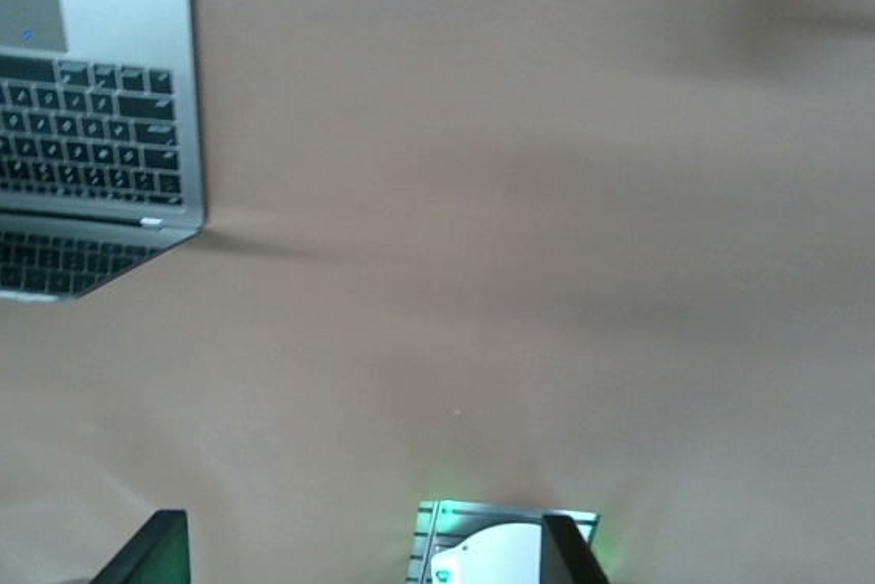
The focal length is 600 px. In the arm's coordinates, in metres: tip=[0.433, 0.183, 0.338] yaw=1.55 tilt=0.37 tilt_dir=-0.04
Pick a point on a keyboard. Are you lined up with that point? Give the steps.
Keyboard: pixel (61, 128)
Spot straight below the gripper: (392, 179)
Error right in the image ≈ -0.244 m
Error up in the image ≈ 0.043 m
Image right, in the arm's axes = (cos(yaw), sin(yaw)) = (cos(1.55), sin(1.55)) = (0.021, 1.000)
Image up, in the arm's axes = (-sin(yaw), cos(yaw)) = (-1.000, 0.021)
Move = error right * image right + error up * image up = -0.244 * (0.021, 1.000) + 0.043 * (-1.000, 0.021) = (-0.048, -0.243) m
Goal = tip + move = (0.433, 0.183) + (-0.048, -0.243) = (0.385, -0.060) m
Distance to move = sqrt((-0.048)^2 + (-0.243)^2) = 0.248 m
Lined up (within 0.02 m)? 0.248 >= 0.02, so no
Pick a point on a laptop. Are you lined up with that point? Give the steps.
Laptop: pixel (55, 165)
Spot straight below the gripper: (392, 179)
Error right in the image ≈ -0.256 m
Error up in the image ≈ 0.015 m
Image right, in the arm's axes = (cos(yaw), sin(yaw)) = (cos(1.55), sin(1.55)) = (0.021, 1.000)
Image up, in the arm's axes = (-sin(yaw), cos(yaw)) = (-1.000, 0.021)
Move = error right * image right + error up * image up = -0.256 * (0.021, 1.000) + 0.015 * (-1.000, 0.021) = (-0.020, -0.256) m
Goal = tip + move = (0.433, 0.183) + (-0.020, -0.256) = (0.413, -0.073) m
Distance to move = sqrt((-0.020)^2 + (-0.256)^2) = 0.257 m
Lined up (within 0.02 m)? 0.257 >= 0.02, so no
